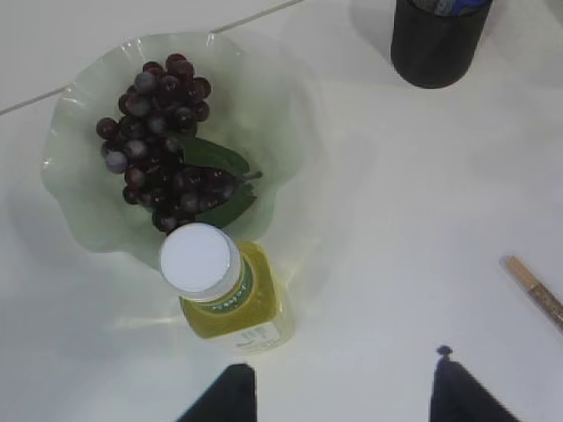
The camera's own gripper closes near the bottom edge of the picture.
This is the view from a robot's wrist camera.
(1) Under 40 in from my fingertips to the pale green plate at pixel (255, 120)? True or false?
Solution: True
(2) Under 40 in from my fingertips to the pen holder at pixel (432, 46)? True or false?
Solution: True
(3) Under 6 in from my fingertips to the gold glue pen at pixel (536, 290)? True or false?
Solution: False
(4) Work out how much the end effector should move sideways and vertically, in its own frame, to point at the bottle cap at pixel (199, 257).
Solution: 2.9 in left, then 1.4 in down
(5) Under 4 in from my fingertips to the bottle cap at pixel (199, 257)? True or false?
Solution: False
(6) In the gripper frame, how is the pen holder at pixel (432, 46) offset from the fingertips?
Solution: 3.2 in right, then 2.6 in up, then 16.5 in forward
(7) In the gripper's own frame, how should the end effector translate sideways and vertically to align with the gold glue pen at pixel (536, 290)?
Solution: 6.7 in right, then 5.1 in down
